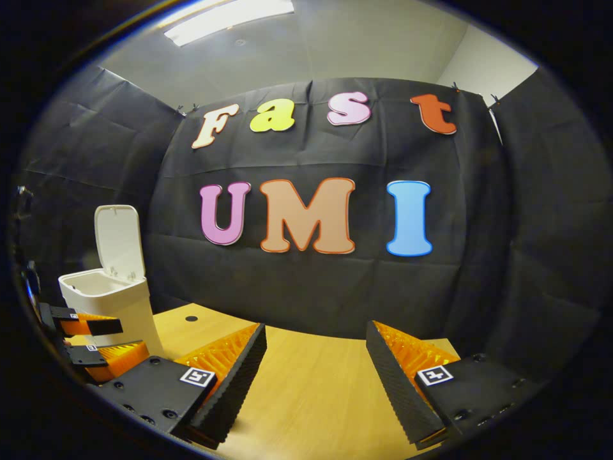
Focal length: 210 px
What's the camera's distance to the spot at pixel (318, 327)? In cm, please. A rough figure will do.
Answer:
Roughly 70 cm.
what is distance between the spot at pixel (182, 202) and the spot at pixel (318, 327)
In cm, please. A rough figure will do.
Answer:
Best guess: 96 cm.
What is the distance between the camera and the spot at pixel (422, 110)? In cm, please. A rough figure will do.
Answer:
The depth is 68 cm.
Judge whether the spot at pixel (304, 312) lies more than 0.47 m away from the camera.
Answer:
Yes.
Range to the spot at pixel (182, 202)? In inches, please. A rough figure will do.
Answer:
Approximately 39 in.
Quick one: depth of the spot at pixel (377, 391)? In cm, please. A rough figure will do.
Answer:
Roughly 33 cm.
